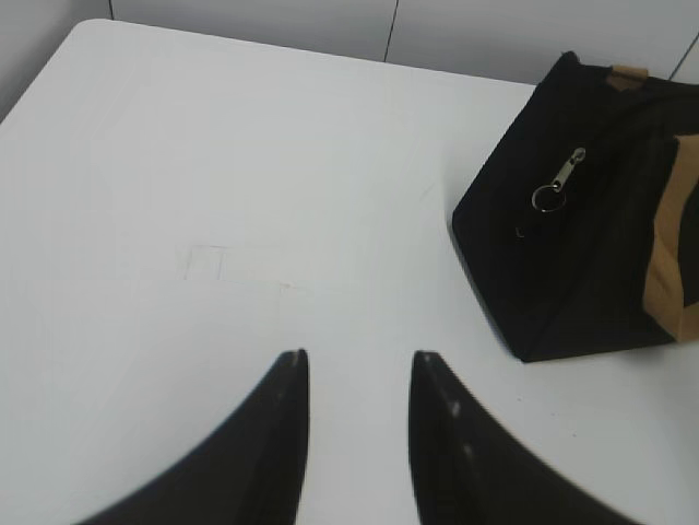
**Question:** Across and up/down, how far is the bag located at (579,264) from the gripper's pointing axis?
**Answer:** Move 15.1 centimeters right and 6.7 centimeters down.

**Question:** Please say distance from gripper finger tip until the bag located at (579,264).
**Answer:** That's about 29.2 centimeters.

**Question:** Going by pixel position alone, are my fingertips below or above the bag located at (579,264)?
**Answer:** In the 2D image, the fingertips are below the bag located at (579,264).

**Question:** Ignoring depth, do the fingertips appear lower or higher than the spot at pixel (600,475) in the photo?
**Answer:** The fingertips are higher in the photo.

